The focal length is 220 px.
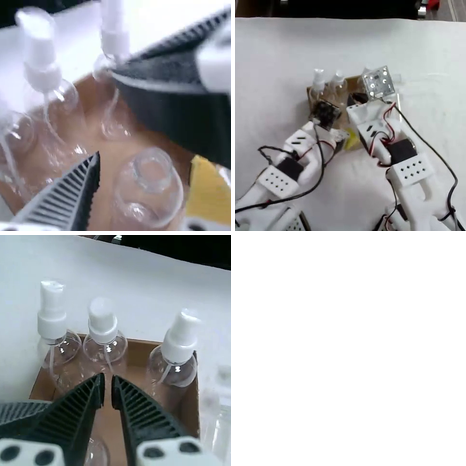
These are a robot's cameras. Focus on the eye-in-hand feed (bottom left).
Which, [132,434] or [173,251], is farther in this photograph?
[173,251]

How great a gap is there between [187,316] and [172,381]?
0.07 metres

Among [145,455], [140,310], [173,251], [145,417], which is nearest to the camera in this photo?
[145,455]

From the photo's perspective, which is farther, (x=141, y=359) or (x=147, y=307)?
(x=147, y=307)

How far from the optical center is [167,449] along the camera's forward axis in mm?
79

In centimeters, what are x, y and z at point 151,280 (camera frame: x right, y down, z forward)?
(6.8, -13.2, 40.9)

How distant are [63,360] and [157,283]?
0.28 meters

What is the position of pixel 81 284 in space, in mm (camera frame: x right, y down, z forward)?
(-62, -122, 400)

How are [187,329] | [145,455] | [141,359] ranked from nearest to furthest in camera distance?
[145,455] → [187,329] → [141,359]

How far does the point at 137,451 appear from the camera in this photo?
0.08 meters

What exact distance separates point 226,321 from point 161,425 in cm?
31.4

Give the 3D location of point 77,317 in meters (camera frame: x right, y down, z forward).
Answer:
(-0.063, -0.054, 0.355)

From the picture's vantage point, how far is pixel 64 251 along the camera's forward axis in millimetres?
457

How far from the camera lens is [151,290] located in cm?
39.3

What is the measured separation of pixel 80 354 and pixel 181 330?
0.321 ft

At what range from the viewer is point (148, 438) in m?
0.09

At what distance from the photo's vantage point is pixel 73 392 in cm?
11.4

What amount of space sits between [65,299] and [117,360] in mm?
229

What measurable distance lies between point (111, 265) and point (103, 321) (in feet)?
1.07

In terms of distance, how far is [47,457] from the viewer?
0.07m

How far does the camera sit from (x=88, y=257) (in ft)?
1.46

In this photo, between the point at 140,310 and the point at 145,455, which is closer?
the point at 145,455

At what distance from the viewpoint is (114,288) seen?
15.59 inches
